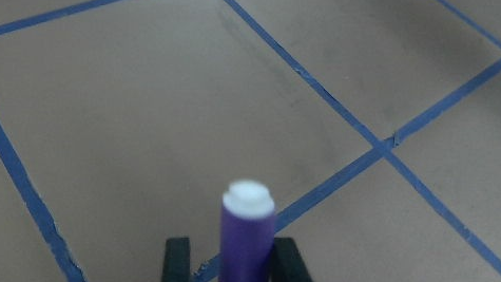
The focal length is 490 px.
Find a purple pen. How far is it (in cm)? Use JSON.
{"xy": [247, 224], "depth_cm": 13.8}
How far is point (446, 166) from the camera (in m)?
0.39
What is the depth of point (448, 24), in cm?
52.0
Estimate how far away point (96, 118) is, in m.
0.35
